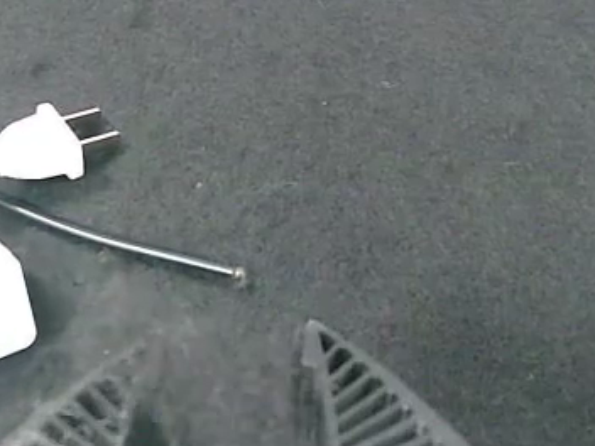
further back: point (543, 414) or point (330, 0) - Point (330, 0).
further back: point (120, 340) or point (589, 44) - Point (589, 44).
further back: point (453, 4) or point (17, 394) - Point (453, 4).
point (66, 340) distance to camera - 20.6 cm.
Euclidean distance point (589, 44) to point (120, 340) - 16.8 cm.
